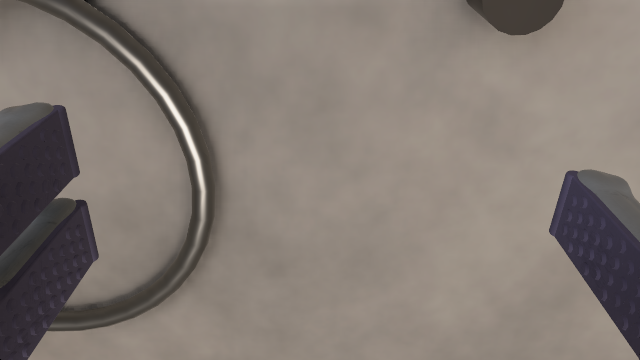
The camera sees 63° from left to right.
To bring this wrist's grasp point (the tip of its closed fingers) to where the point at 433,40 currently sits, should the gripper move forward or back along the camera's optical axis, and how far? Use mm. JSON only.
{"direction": "forward", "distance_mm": 171}

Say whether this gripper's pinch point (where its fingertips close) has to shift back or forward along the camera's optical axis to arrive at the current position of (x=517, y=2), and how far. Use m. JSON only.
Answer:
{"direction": "forward", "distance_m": 0.117}

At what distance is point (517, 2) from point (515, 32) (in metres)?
0.014

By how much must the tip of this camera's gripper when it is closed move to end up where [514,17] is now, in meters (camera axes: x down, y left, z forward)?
(-0.083, -0.095, 0.120)

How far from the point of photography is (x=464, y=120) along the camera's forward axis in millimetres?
328

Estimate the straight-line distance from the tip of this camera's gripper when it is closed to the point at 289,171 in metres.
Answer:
0.218

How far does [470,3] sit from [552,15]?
4.6 cm

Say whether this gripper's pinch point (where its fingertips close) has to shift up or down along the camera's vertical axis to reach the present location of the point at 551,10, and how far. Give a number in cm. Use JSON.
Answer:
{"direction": "up", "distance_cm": 8.5}

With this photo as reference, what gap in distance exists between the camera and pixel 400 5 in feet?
0.967

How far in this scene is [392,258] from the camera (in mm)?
383

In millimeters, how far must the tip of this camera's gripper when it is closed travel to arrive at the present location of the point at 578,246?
62

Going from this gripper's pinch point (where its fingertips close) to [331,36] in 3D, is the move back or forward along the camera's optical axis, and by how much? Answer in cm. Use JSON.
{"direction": "forward", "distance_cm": 17.2}

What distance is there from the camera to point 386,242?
0.376m

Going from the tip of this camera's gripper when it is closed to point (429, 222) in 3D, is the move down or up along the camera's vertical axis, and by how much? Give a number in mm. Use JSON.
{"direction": "down", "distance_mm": 27}

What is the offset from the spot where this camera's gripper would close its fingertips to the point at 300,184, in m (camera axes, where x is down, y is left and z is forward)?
(0.000, 0.013, 0.221)

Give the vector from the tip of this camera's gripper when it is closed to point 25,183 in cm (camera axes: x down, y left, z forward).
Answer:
(-0.3, 6.1, -2.6)

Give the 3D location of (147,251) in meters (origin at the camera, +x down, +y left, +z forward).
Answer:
(0.053, 0.128, 0.385)

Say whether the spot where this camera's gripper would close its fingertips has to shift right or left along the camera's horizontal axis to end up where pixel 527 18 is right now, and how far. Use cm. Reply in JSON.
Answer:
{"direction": "right", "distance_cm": 10.1}

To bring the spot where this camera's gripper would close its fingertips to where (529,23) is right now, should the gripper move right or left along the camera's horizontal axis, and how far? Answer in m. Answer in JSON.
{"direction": "right", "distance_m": 0.103}

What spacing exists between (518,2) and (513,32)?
0.014m
